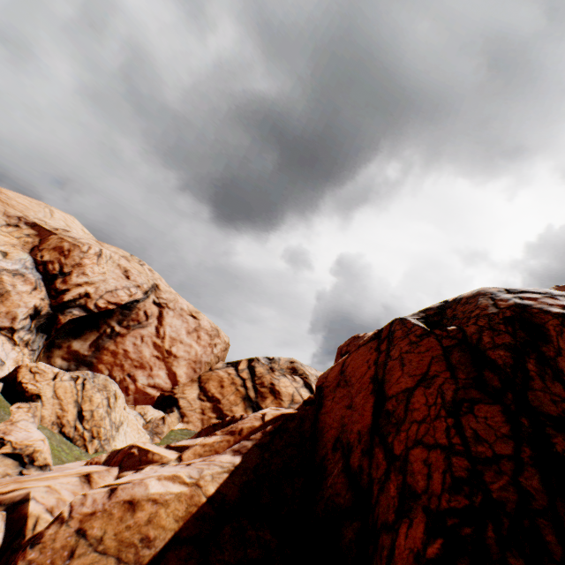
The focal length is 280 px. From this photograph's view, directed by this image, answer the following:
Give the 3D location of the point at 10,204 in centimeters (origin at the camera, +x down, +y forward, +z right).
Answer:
(-987, 3569, -3440)

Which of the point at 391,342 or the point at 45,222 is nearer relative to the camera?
the point at 391,342

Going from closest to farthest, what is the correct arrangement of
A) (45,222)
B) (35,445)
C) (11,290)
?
(35,445)
(11,290)
(45,222)

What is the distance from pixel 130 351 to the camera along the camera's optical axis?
3531cm

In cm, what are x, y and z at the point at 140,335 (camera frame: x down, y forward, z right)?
(682, 3666, -1839)

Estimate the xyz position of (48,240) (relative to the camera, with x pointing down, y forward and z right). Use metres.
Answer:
(-4.79, 32.28, -26.68)

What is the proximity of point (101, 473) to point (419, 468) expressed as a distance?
15.0 m

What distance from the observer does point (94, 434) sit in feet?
69.7

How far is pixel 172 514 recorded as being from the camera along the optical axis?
9.29 m

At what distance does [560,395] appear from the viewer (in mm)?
8398

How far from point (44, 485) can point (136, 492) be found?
561cm

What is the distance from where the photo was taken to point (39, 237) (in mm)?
32688

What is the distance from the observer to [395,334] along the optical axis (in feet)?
44.7

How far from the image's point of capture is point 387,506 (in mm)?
8328

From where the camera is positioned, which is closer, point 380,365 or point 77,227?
point 380,365

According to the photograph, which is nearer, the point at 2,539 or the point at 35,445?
the point at 2,539

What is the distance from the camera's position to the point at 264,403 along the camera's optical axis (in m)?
35.7

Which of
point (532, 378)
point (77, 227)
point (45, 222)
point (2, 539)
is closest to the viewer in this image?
point (532, 378)

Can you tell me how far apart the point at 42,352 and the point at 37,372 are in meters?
10.4

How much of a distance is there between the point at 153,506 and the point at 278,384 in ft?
101

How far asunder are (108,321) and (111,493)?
30.2 m

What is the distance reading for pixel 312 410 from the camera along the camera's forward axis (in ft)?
47.6

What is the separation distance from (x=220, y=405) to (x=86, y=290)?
20.7 m
